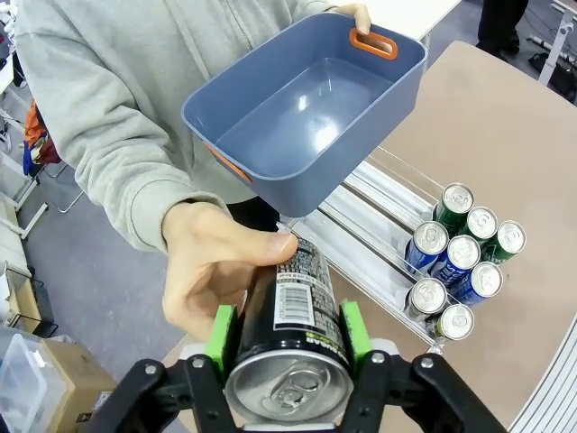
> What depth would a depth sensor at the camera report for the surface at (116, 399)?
Approximately 8.0 cm
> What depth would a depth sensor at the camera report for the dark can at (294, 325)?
Approximately 11.6 cm
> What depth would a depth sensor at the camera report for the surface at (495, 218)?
Approximately 42.5 cm
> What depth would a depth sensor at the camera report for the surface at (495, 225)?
Approximately 42.1 cm
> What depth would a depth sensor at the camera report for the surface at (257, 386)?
Approximately 10.8 cm
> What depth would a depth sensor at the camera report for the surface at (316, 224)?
Approximately 63.0 cm
